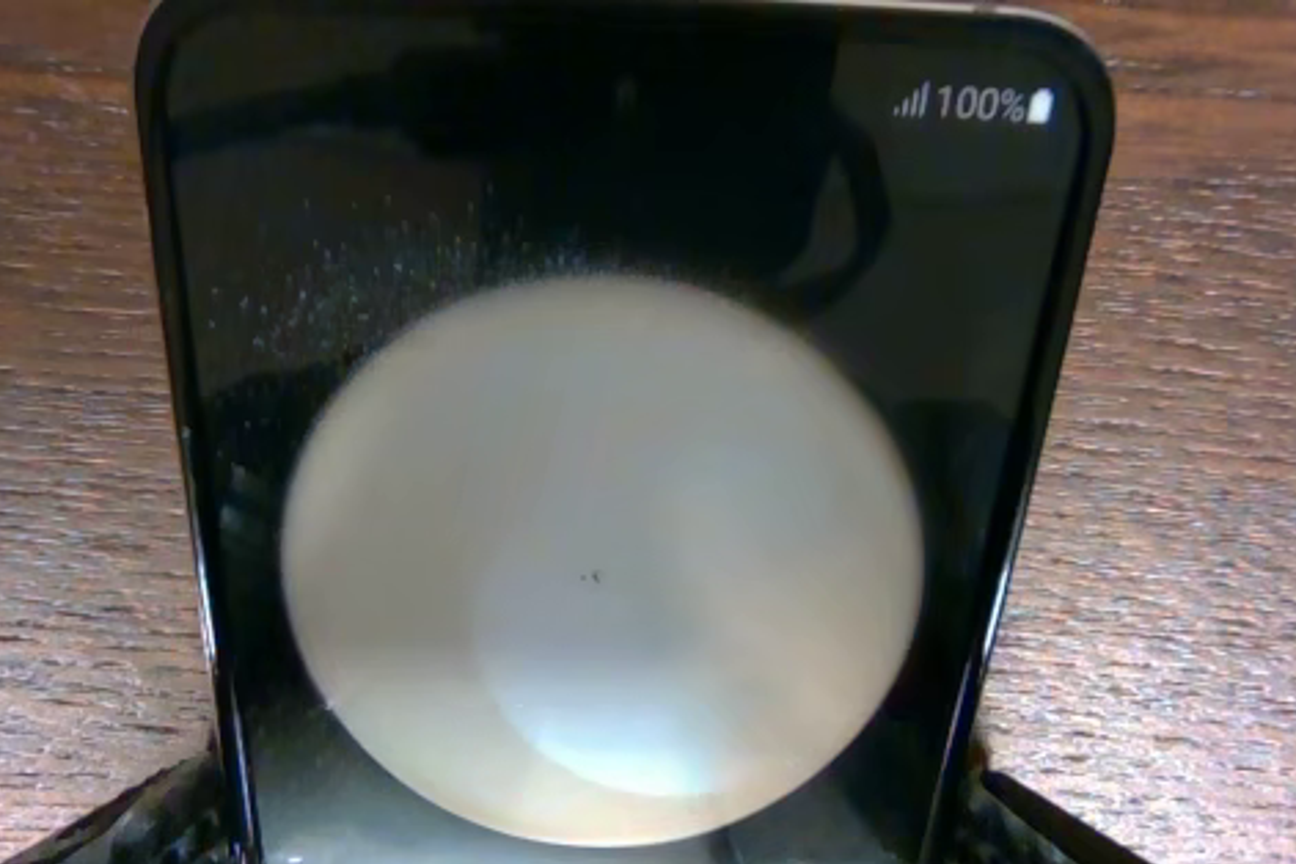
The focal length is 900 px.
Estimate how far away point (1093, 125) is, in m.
0.07
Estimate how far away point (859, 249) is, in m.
0.07
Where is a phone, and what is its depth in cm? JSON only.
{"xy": [821, 163], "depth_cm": 6.5}
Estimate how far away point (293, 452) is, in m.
0.07
